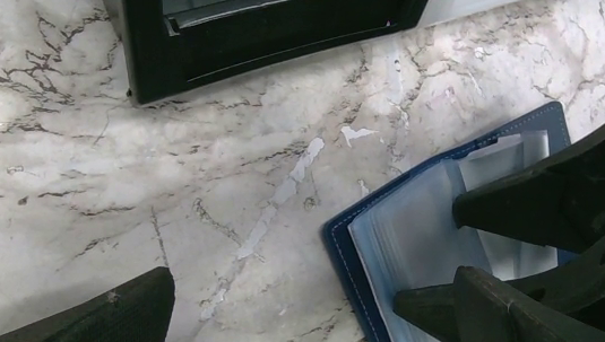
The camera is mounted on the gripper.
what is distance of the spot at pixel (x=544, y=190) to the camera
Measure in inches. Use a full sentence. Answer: The distance between the camera and the spot at pixel (x=544, y=190) comes out to 8.4 inches.
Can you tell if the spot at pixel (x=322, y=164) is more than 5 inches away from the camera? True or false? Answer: True.
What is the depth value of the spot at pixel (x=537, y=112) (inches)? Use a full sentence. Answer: The distance from the camera to the spot at pixel (x=537, y=112) is 11.4 inches.
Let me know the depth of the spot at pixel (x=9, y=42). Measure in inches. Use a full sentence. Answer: The z-distance from the camera to the spot at pixel (x=9, y=42) is 6.5 inches.
